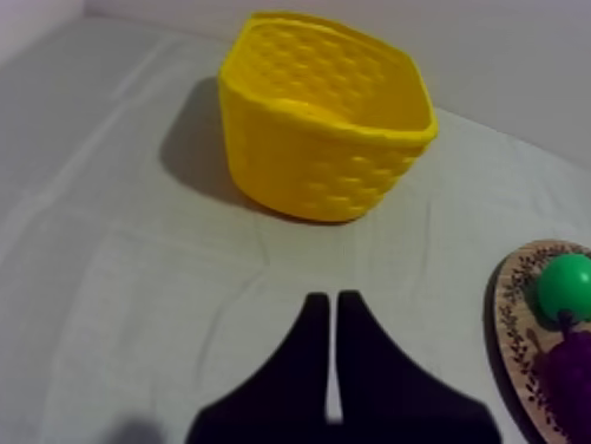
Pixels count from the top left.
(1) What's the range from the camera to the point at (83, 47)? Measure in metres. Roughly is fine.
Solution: 0.56m
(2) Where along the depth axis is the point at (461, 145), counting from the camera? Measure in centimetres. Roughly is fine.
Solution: 62cm
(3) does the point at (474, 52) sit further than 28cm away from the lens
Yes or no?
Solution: yes
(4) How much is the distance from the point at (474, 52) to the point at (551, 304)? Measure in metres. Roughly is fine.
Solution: 0.41m
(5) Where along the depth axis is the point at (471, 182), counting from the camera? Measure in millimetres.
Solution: 558mm
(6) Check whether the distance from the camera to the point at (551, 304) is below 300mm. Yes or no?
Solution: no
